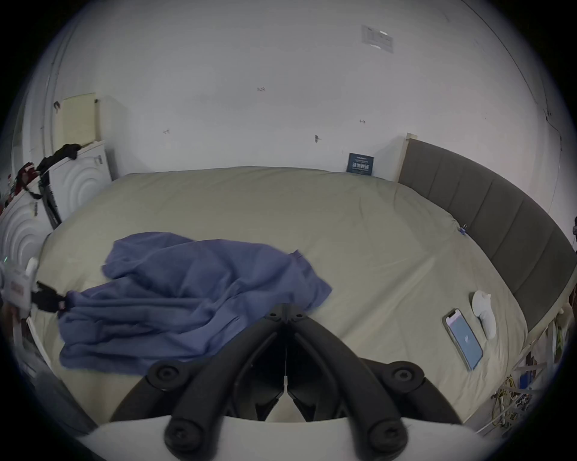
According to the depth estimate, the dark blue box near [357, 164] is 97.8 cm from the camera.
